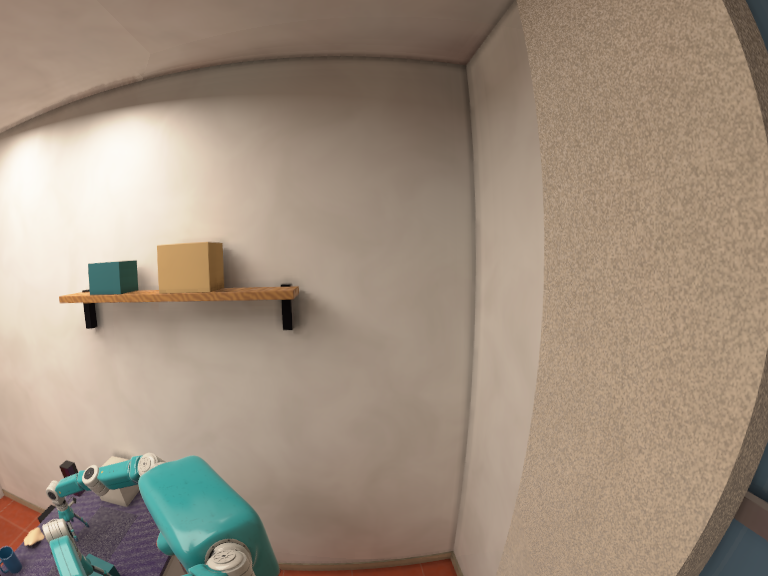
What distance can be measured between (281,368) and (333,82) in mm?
1229

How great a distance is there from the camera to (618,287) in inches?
16.27

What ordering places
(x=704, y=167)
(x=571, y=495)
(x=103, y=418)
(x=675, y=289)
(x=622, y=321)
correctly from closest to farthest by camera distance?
(x=704, y=167) → (x=675, y=289) → (x=622, y=321) → (x=571, y=495) → (x=103, y=418)

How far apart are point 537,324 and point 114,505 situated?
202.2 centimetres

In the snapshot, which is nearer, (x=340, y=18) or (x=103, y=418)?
(x=340, y=18)

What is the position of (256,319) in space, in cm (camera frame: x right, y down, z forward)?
(-52.0, 12.8, 134.2)

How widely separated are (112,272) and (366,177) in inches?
43.29

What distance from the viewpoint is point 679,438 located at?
278 mm

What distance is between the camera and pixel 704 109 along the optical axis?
0.23 metres

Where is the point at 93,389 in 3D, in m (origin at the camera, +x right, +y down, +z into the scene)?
(-1.474, 0.515, 1.265)

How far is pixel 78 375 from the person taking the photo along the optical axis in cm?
124.6

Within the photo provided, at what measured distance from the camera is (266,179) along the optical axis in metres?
1.29

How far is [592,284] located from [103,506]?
6.866 feet

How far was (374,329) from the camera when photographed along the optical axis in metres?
1.41

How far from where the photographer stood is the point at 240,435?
4.533 ft

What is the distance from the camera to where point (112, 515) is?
3.331 feet

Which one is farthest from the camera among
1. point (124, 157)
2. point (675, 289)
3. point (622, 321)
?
point (124, 157)

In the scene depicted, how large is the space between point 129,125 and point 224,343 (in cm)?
112.0

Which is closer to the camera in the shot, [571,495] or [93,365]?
[571,495]

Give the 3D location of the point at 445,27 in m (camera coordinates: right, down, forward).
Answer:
(0.234, -0.991, 1.041)

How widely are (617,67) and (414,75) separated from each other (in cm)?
116.5

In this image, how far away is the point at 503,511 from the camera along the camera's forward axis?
3.522ft

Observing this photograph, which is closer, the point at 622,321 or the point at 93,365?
the point at 622,321
